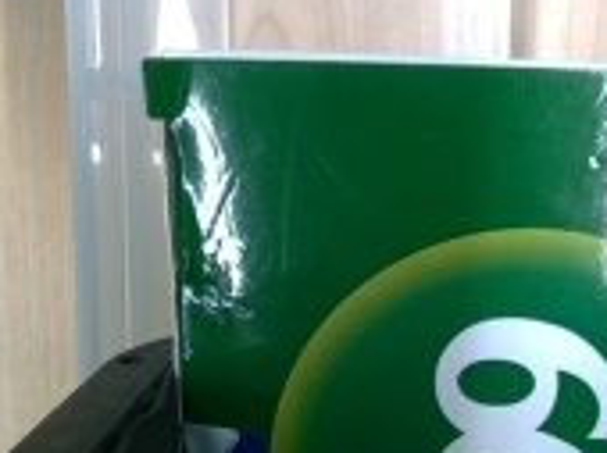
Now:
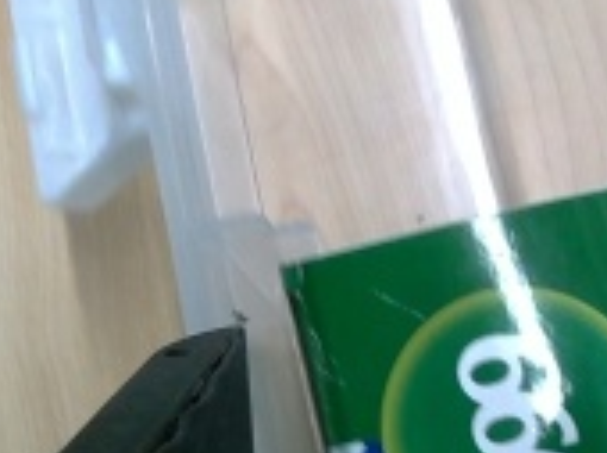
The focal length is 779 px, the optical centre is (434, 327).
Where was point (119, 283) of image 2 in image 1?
[53, 65]
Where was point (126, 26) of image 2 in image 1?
out of view
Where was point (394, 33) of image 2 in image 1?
out of view
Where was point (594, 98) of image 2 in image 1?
out of view
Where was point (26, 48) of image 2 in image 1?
out of view
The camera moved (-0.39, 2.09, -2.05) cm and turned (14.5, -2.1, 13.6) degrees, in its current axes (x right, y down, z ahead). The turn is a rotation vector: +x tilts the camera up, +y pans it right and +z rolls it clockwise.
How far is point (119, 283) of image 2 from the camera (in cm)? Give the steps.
Same point in image 1: (53, 65)
Lens distortion: small
With the camera's turn undone = (53, 65) rotated by (-14.5, 2.1, -13.6) degrees = (75, 359)
Disparity in y = 359 - 283 = 76 px
Pixels from centre = 359 - 327 = 32 px
Depth = (focal length * move down - pixels from centre * move ahead) / disparity = (779 * 2.09 - 32 * (-2.05)) / 76 = (1628.11 - (-65.6)) / 76 = 1693.71 / 76 = 22.3 cm
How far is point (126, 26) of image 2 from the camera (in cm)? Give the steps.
Same point in image 1: out of view, so can't triangulate
Depth: about 14.1 cm
